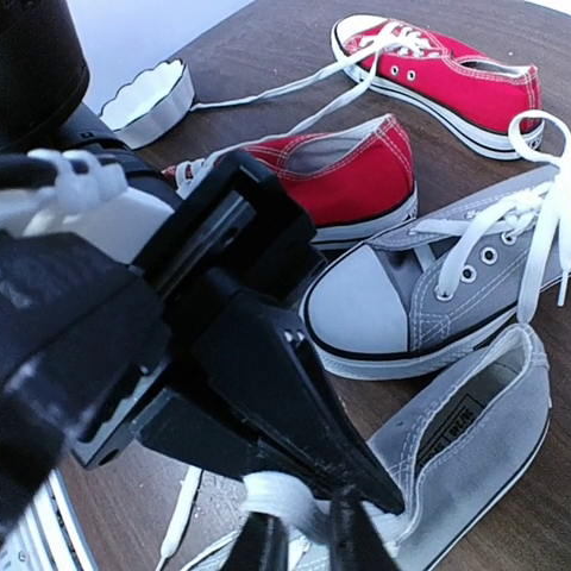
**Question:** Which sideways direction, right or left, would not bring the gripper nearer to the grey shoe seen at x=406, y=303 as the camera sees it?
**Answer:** left

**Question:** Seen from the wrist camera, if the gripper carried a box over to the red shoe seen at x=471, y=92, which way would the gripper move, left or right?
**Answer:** right

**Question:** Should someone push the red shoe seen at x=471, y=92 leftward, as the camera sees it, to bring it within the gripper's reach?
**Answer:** yes

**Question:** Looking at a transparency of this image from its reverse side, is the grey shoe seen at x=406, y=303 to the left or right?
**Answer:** left

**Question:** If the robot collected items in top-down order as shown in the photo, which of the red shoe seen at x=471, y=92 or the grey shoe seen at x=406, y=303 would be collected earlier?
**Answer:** the red shoe

